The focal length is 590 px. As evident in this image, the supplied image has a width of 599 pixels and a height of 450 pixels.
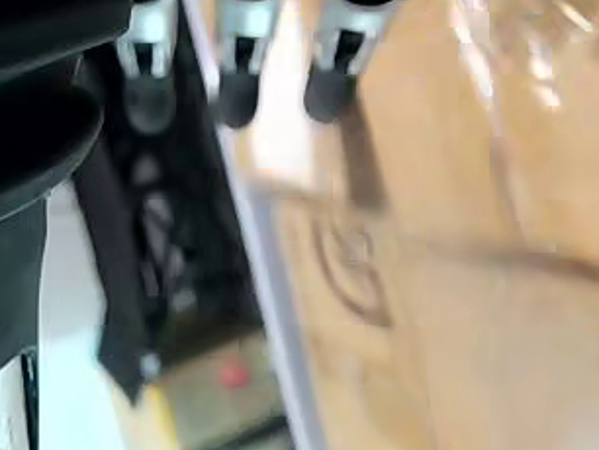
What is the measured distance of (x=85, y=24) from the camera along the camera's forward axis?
0.186 feet

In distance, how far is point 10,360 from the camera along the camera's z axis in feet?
0.23

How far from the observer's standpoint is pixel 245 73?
0.573ft

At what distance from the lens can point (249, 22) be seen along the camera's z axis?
6.09 inches
